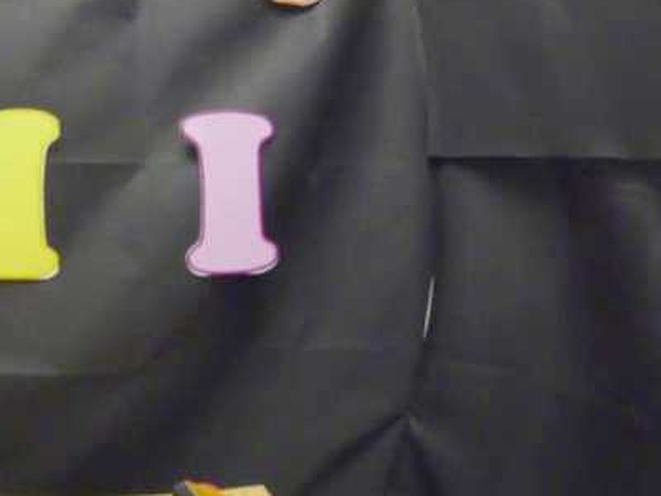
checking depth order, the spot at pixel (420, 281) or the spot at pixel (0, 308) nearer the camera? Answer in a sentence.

The spot at pixel (0, 308) sits closer.

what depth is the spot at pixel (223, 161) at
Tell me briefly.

Roughly 868 mm from the viewpoint.

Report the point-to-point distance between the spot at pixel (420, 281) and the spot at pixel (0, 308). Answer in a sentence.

The distance is about 793 mm.

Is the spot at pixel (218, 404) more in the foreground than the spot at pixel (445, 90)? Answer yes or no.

yes

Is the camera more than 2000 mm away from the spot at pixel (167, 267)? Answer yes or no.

no

